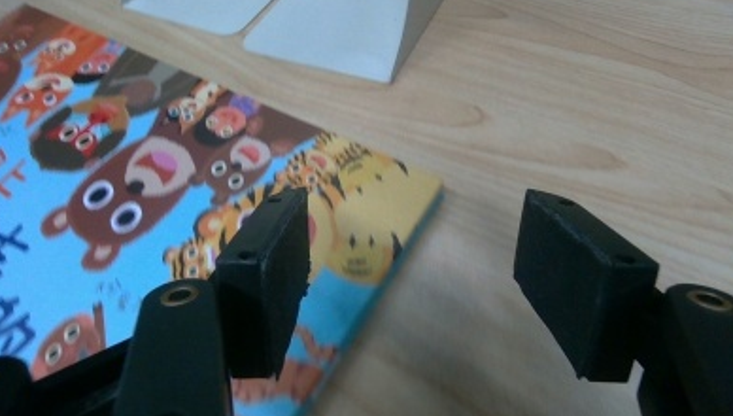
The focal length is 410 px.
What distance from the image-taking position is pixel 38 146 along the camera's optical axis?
179mm

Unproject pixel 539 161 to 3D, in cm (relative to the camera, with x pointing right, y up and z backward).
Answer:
(6.2, 1.7, -14.6)

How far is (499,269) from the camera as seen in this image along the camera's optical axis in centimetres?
12.7

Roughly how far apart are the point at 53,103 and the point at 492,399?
0.224 metres

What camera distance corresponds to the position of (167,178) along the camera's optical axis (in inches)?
6.21

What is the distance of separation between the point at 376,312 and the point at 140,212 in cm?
9.4

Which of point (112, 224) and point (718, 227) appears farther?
point (112, 224)

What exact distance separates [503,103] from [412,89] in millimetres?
38

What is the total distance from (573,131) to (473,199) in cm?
4.8

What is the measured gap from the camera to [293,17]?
21.1 cm

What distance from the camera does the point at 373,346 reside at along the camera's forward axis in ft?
0.396

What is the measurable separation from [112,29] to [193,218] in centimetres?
15.9

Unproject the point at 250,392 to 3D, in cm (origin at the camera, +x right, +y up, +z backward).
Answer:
(-3.1, -4.9, -11.1)

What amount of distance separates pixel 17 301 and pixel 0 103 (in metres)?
0.118

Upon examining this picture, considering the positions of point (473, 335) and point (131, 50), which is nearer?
point (473, 335)

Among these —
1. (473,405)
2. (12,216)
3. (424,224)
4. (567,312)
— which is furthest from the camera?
(12,216)

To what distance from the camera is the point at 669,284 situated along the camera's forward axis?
0.386 ft

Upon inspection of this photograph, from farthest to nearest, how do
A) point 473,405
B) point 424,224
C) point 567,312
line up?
point 424,224
point 473,405
point 567,312

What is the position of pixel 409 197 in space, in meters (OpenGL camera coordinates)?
(0.014, 0.004, -0.137)

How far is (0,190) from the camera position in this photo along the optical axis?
168 millimetres

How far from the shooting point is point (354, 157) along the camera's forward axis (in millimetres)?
149

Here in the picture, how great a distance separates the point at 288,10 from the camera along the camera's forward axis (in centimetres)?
21.5

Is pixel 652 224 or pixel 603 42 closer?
pixel 652 224
